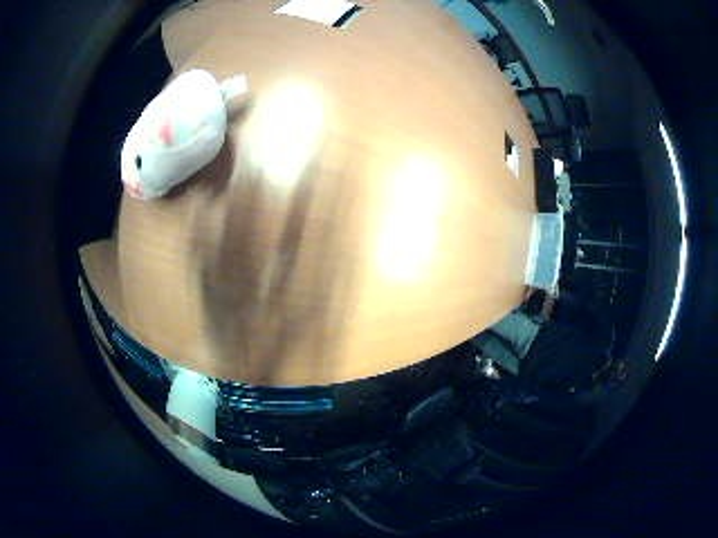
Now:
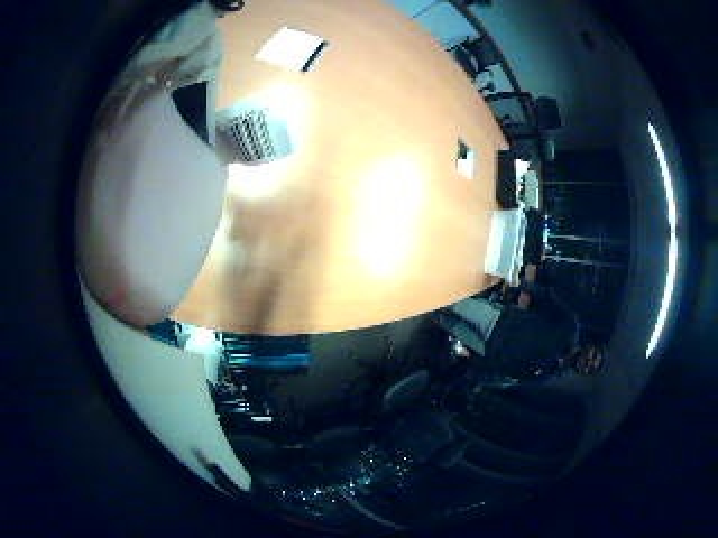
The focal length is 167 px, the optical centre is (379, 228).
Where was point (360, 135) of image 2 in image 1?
[411, 108]
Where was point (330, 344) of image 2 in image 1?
hidden
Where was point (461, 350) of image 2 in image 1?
[491, 372]
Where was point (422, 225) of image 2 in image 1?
[480, 231]
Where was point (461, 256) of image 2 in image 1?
[508, 268]
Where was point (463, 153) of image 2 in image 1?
[508, 149]
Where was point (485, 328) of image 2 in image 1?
[522, 345]
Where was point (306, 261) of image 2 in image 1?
[337, 288]
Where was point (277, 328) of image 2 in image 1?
[293, 379]
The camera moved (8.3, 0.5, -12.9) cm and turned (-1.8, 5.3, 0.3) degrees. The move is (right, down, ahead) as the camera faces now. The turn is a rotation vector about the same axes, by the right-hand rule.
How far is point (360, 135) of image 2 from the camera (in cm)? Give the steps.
Same point in image 1: (411, 108)
Lens distortion: too large to triangulate
Depth by eye ≈ 39.6 cm
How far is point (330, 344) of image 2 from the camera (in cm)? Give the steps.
Same point in image 1: hidden, so can't triangulate
Depth by eye ≈ 115.5 cm
